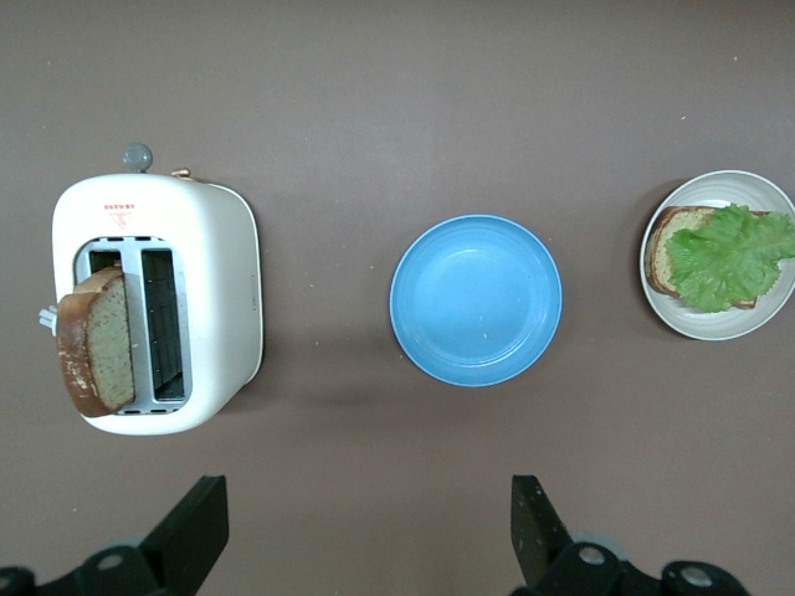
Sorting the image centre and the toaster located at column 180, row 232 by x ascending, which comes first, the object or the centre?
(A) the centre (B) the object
(B) the object
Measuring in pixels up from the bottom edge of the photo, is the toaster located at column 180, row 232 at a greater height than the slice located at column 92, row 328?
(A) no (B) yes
(B) yes
